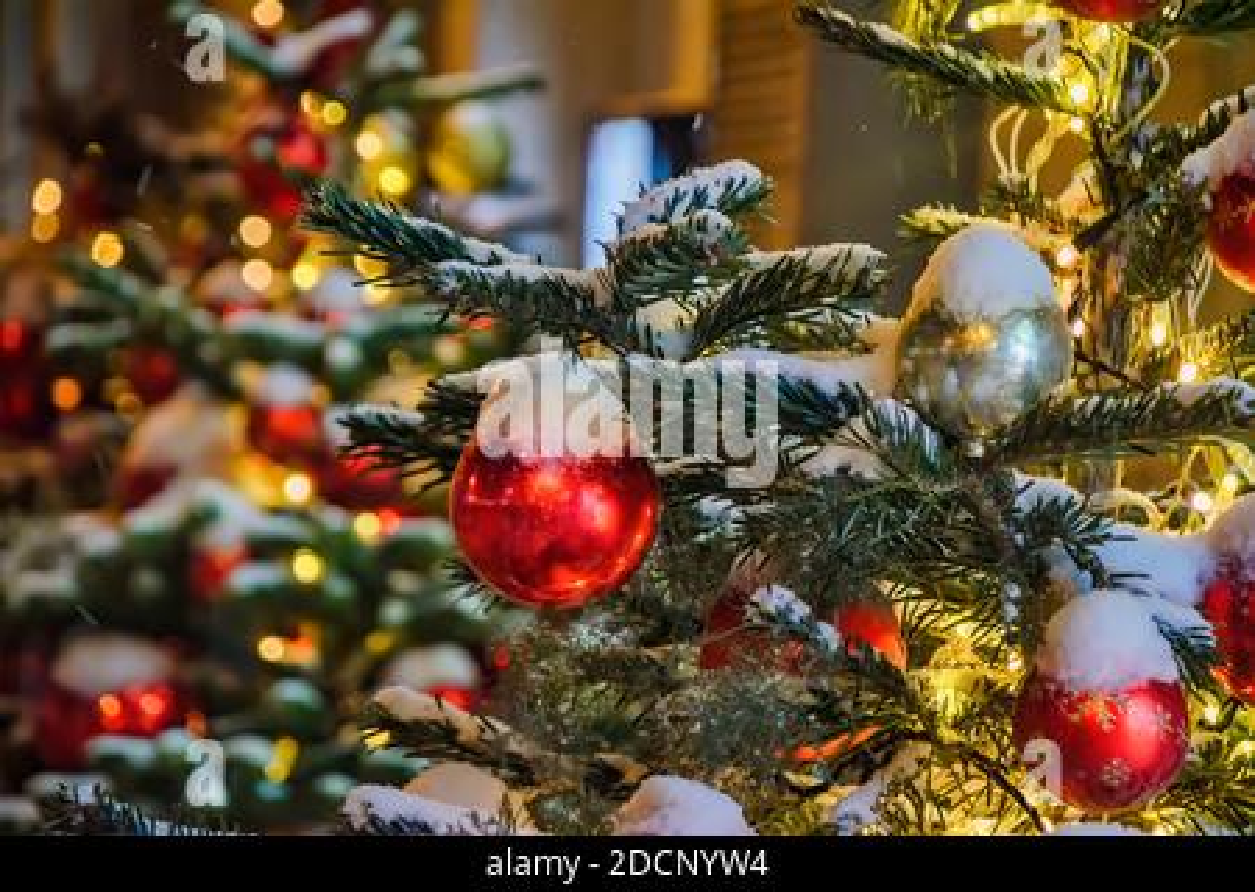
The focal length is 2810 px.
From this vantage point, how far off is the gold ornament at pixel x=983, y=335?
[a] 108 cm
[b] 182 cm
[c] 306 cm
[a] 108 cm
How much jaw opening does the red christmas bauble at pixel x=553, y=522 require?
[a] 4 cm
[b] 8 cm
[b] 8 cm
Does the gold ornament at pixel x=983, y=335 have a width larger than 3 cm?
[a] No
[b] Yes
[b] Yes
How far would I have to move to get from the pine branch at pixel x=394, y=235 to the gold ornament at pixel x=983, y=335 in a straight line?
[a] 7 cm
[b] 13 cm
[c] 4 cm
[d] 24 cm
[d] 24 cm
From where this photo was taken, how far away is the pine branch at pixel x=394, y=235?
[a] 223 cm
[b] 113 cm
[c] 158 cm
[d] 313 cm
[b] 113 cm
